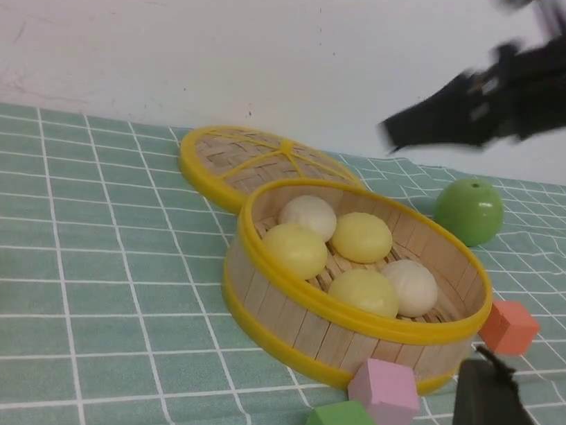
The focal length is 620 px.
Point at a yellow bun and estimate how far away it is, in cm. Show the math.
Pixel: (293, 243)
Endpoints: (276, 226), (321, 271)
Span in pixels = sqrt((321 - 276)**2 + (271 - 226)**2) = 64 px
True span ~ 5.1 cm
Distance from the camera = focal length * true span / span in pixels = 620 * 5.1 / 64 = 49.4 cm
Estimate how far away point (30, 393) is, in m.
0.359
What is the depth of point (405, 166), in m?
0.935
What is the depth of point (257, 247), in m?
0.458
